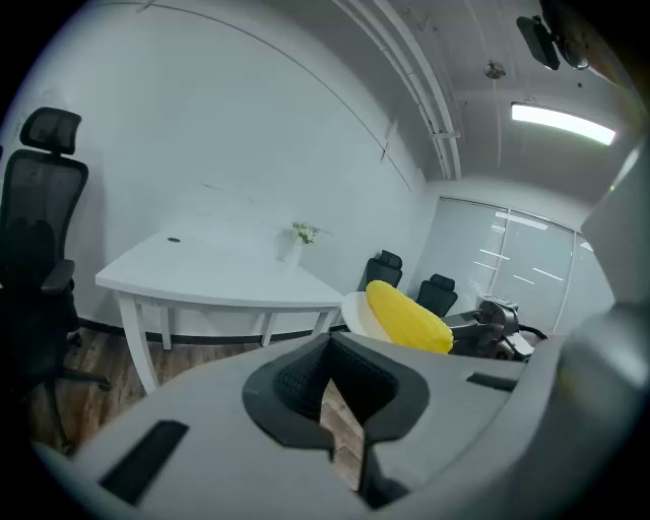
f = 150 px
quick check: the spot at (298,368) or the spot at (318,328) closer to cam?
The spot at (298,368) sits closer.
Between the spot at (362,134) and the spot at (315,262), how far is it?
Looks like 135.1 centimeters.
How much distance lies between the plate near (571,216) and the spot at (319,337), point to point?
No plate in view, so I can't say.
